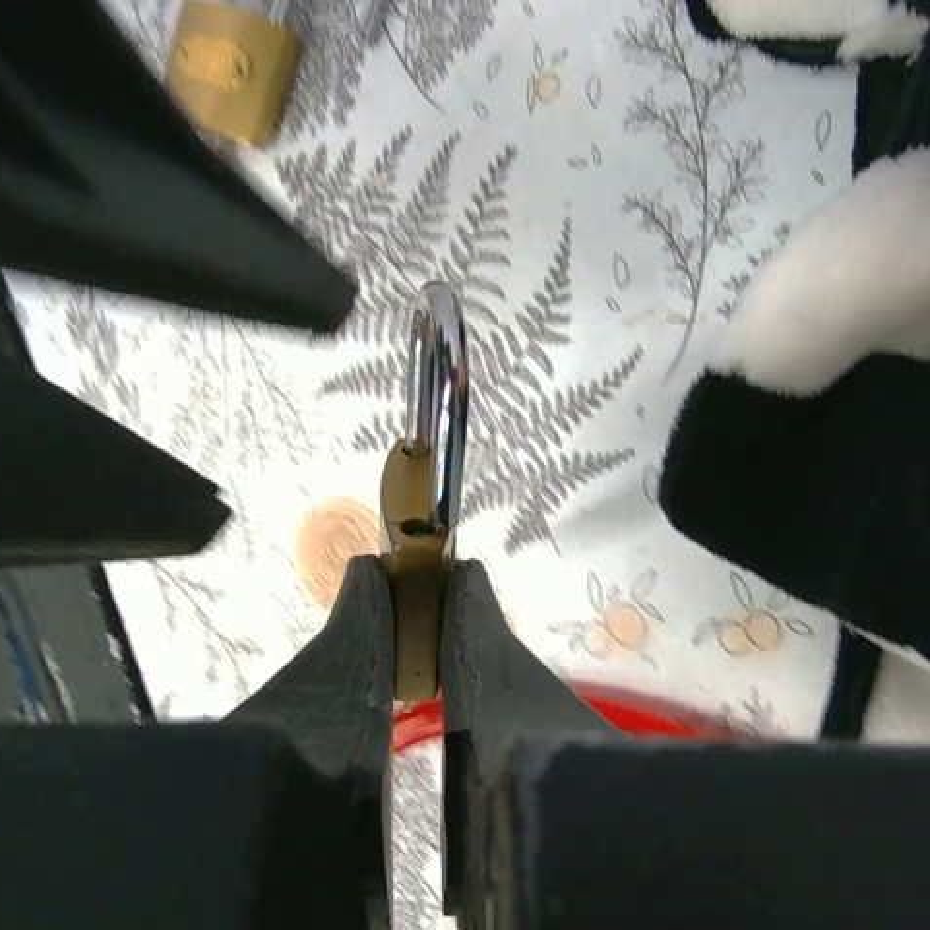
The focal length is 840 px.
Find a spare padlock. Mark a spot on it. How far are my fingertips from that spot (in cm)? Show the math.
Where the fingertips would meet: pixel (423, 577), depth ≈ 14.9 cm
Spare padlock: pixel (223, 68), depth ≈ 27.6 cm
Forward = object depth − fingertip depth = 27.6 − 14.9 = 12.7 cm
Right of the fingertips ≈ -6.7 cm
Down from the fingertips ≈ -15.3 cm
Total distance = √(forward² + right² + down²) = √(12.7² + (-6.7)² + (-15.3)²) = 21.0 cm
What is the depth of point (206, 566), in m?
0.316
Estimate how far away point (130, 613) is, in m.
0.338
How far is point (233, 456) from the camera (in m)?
0.306
